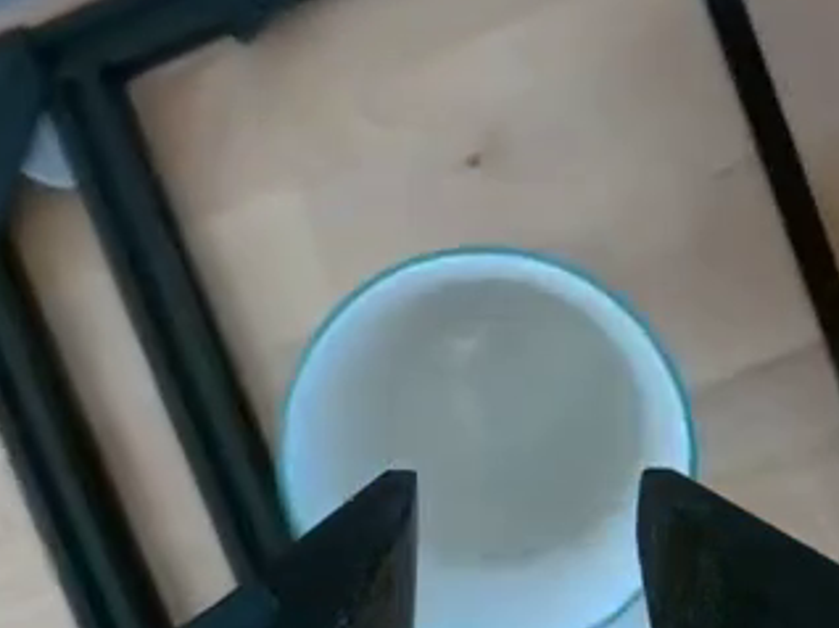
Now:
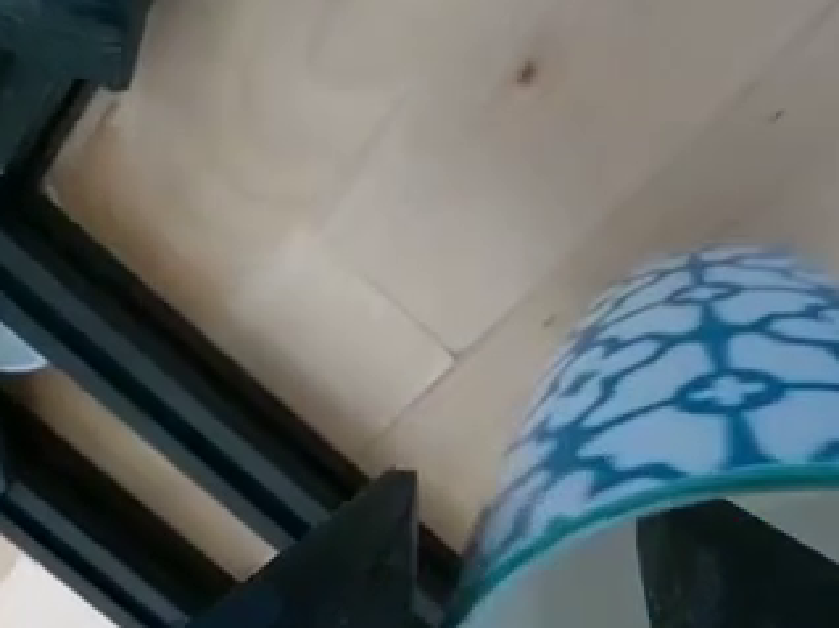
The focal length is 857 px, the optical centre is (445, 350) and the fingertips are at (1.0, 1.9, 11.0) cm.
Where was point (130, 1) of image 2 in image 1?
[278, 1]
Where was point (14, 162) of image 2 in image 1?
[137, 55]
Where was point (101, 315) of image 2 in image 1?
[134, 178]
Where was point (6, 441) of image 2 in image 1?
out of view
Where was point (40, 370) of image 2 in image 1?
[66, 191]
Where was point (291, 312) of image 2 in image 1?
[251, 245]
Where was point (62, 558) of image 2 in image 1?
out of view
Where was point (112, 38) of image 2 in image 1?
[257, 13]
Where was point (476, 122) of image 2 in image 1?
[432, 177]
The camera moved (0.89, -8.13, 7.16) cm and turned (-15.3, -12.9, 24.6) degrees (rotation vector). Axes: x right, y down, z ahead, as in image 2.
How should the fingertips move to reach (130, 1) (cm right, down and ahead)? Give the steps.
Same point in image 1: (278, 1)
Lens distortion: small
Corrected for the turn = (278, 1) rotated by (15.3, 12.9, -24.6) degrees = (263, -200)
Parallax in y = -200 − 1 = -201 px
Pixels from centre = -200 − 350 = -550 px
Depth = (focal length × move down − pixels from centre × move ahead) / parallax = (857 × (-8.13) − (-550) × 7.16) / (-201) = (-6967.41 − (-3938)) / (-201) = -3029.41 / (-201) = 15.1 cm
Right of the camera = (x − centre x) × depth / focal length = (130 − 445) × 15.1 / 857 = -5.6 cm
Down from the camera = (y − centre y) × depth / focal length = (1 − 350) × 15.1 / 857 = -6.1 cm
From the fingertips = (right, down, depth) − fingertips = (-5.6, -6.1, 15.1) − (1.0, 1.9, 11.0) = (-6.6, -8.0, 4.1) cm
Would the fingertips close on that exact spot? no
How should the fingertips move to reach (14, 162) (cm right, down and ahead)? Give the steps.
Same point in image 1: (137, 55)
Lens distortion: small
Corrected for the turn = (137, 55) rotated by (15.3, 12.9, -24.6) degrees = (169, -63)
Parallax in y = -63 − 162 = -225 px
Pixels from centre = -63 − 350 = -413 px
Depth = (focal length × move down − pixels from centre × move ahead) / parallax = (857 × (-8.13) − (-413) × 7.16) / (-225) = (-6967.41 − (-2957.08)) / (-225) = -4010.33 / (-225) = 17.8 cm
Right of the camera = (x − centre x) × depth / focal length = (14 − 445) × 17.8 / 857 = -9.0 cm
Down from the camera = (y − centre y) × depth / focal length = (162 − 350) × 17.8 / 857 = -3.9 cm
From the fingertips = (right, down, depth) − fingertips = (-9.0, -3.9, 17.8) − (1.0, 1.9, 11.0) = (-10.0, -5.8, 6.8) cm
Would the fingertips close on that exact spot? no
